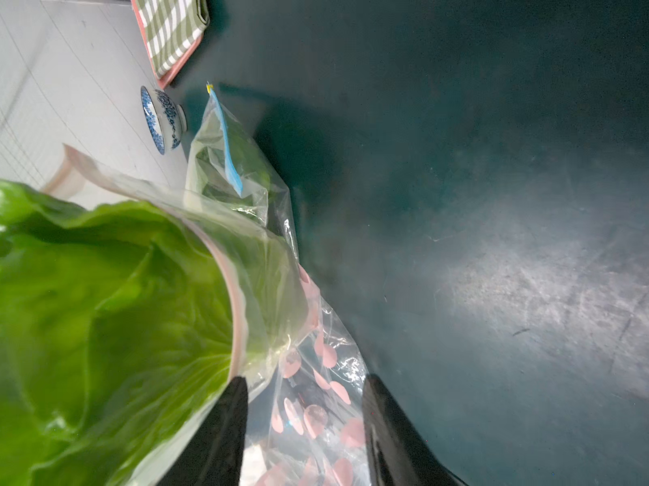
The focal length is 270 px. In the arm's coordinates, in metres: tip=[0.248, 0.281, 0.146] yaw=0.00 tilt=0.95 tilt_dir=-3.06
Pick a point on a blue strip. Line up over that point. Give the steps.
Blue strip: pixel (233, 177)
Going straight down, the gripper lands at: (491, 256)
Offset right in the image ≈ -0.172 m
Offset up in the image ≈ 0.014 m
Image right, in the arm's axes = (cos(yaw), sin(yaw)) = (cos(0.00), sin(0.00)) = (1.000, 0.000)
Image up, in the arm's axes = (-sin(yaw), cos(yaw)) = (0.000, 1.000)
Move = offset right * image right + offset up * image up = -0.172 * (1.000, 0.000) + 0.014 * (0.000, 1.000) = (-0.172, 0.014) m
New position = tip + move = (0.248, 0.281) + (-0.172, 0.014) = (0.076, 0.295) m
Distance to move = sqrt((-0.172)^2 + 0.014^2) = 0.173 m
Lined up to begin with (within 0.02 m)? 0.173 >= 0.02, so no
